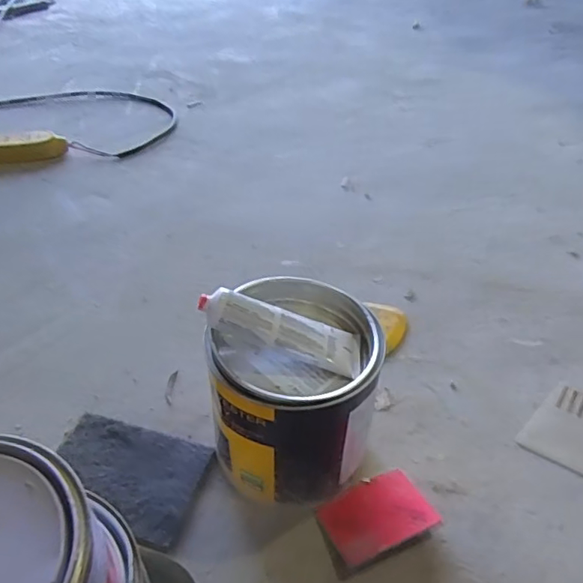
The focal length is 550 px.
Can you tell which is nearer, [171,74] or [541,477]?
[541,477]

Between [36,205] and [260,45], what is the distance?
2.770 ft

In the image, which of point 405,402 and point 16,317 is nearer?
point 405,402

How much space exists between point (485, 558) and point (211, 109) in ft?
3.278

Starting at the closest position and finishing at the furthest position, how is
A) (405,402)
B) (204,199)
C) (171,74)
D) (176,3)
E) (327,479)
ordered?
(327,479) → (405,402) → (204,199) → (171,74) → (176,3)

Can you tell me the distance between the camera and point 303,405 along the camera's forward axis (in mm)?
420

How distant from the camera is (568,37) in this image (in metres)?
1.589

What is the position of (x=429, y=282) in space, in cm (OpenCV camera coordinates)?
(19.1, -1.0, 77.3)

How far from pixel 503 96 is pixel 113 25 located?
1.054 m

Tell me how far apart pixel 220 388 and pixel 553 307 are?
504mm

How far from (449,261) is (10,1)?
1.582 meters

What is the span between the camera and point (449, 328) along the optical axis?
0.707 m

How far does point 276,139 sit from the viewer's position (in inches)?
42.54

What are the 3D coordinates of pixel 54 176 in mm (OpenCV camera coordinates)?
(-410, -196, 963)

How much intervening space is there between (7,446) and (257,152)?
83.0 cm

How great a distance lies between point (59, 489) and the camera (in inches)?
10.52

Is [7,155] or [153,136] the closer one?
[7,155]

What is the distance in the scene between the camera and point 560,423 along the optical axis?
59.0 centimetres

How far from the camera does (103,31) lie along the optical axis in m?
1.519

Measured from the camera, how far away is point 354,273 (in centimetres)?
78.3

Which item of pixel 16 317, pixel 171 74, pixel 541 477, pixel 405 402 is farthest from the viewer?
pixel 171 74

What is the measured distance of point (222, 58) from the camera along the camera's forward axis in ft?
4.611

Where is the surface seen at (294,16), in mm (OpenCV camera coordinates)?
(5, -795, 1667)
